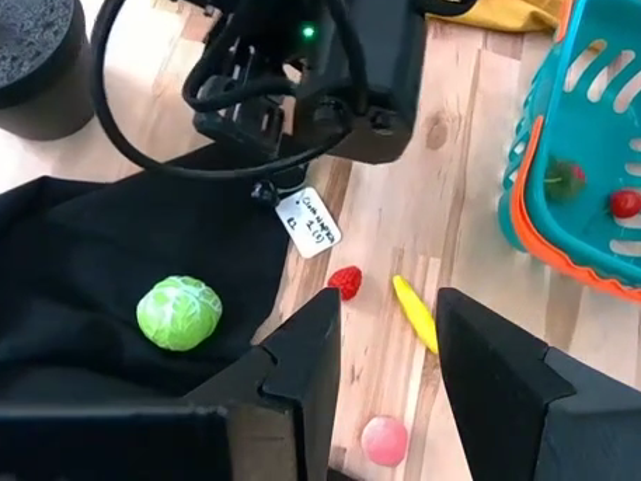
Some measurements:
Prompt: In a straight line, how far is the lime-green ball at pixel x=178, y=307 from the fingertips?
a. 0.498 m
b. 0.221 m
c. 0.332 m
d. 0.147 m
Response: b.

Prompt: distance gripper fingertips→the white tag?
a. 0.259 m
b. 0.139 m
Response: a.

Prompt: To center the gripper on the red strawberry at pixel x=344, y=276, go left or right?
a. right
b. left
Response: b.

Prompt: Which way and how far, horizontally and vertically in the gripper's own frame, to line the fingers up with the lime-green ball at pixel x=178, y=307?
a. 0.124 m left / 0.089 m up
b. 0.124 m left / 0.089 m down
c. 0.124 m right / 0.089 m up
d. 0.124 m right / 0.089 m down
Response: b.

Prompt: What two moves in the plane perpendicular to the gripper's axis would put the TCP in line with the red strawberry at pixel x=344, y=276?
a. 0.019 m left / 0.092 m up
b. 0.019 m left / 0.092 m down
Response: b.

